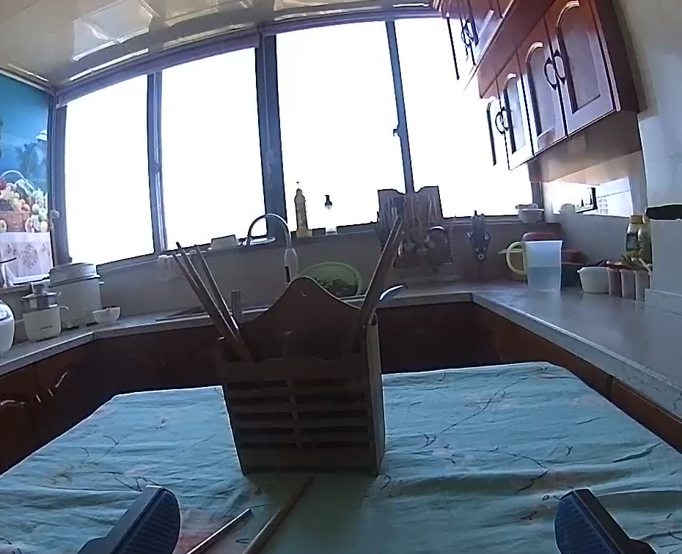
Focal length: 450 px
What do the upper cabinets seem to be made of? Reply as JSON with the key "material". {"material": "wood"}
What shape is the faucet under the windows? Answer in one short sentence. It curves over in an arch.
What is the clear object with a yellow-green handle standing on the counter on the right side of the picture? A plastic pitcher
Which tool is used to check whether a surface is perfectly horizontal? A spirit level
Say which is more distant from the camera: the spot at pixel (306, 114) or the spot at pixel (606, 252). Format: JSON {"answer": "spot at pixel (306, 114)"}
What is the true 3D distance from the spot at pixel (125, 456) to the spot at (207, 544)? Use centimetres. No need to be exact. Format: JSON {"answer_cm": 22}
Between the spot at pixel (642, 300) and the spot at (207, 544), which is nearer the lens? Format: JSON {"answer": "spot at (207, 544)"}
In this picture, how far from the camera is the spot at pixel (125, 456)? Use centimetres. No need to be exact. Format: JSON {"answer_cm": 44}
